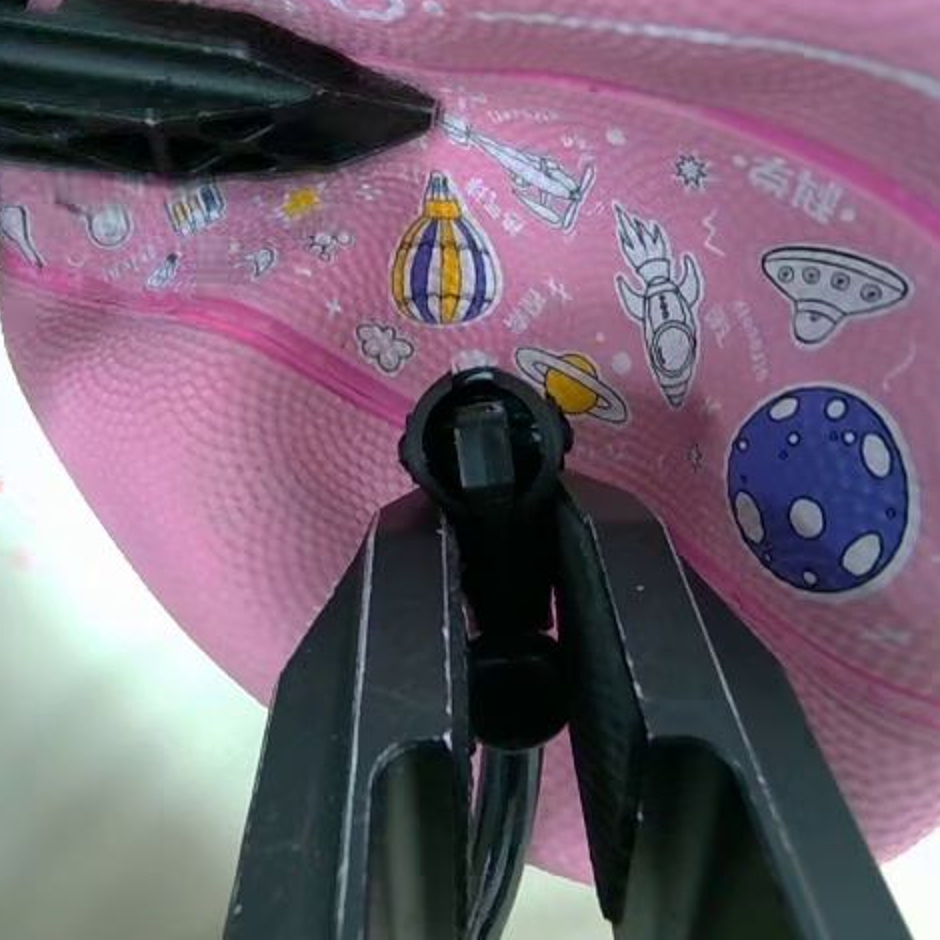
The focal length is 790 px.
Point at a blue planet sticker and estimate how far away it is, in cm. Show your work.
Location: (817, 469)
Edge pixels: (786, 393), (855, 589)
Apparent size = sqrt((855 - 786)^2 + (589 - 393)^2) = 208 px
Physical size ≈ 2.4 cm
Distance from the camera = focal length * physical size / apparent size = 790 * 2.4 / 208 = 9.1 cm
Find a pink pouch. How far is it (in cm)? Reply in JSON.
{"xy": [747, 215], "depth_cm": 9.1}
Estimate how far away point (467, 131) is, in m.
0.109
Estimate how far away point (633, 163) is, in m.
0.098
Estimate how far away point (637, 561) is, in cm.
7.4
